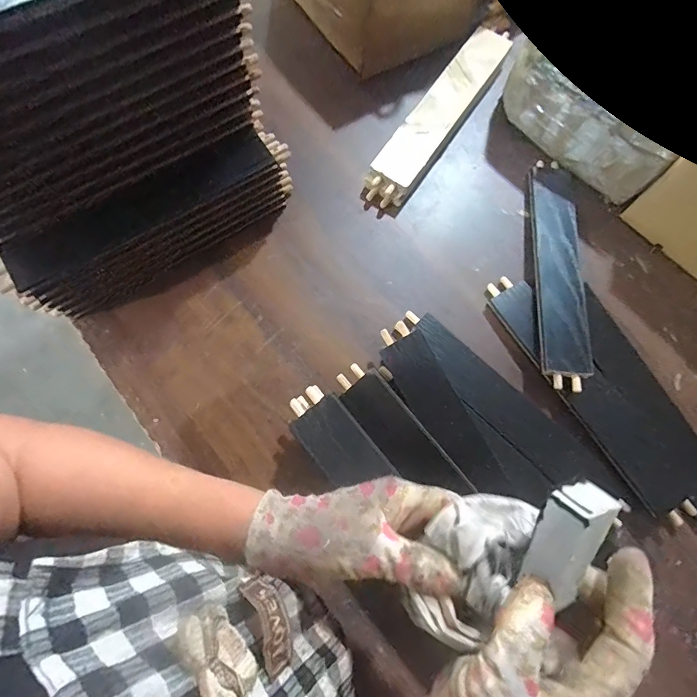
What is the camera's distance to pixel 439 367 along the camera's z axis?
446 mm

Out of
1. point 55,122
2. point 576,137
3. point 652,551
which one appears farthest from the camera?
point 576,137

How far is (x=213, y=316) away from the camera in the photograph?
1.610 feet

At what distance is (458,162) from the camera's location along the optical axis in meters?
0.55

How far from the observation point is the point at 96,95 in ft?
1.10

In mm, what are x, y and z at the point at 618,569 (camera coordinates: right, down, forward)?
(141, 116, 217)

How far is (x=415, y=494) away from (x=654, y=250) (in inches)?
19.14

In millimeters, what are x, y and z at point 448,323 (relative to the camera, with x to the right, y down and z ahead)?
(119, -30, 495)

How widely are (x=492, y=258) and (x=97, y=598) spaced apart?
493 millimetres

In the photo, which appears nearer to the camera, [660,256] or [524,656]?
[524,656]

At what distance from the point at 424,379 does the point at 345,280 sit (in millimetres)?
155

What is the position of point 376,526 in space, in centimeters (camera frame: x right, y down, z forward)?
(1.7, 10.9, 25.4)

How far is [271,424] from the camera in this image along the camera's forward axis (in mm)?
459

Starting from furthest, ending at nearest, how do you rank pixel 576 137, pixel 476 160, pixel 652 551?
pixel 476 160 > pixel 576 137 > pixel 652 551

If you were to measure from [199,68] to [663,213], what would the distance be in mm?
539

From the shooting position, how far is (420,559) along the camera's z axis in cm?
24.6

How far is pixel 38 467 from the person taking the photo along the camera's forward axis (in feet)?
0.89

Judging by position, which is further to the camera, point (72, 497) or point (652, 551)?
point (652, 551)

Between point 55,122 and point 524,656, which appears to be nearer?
point 524,656

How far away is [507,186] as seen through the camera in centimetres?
54.9

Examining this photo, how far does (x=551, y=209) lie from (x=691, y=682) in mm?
518

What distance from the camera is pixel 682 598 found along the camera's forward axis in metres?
0.42

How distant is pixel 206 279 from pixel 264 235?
89mm
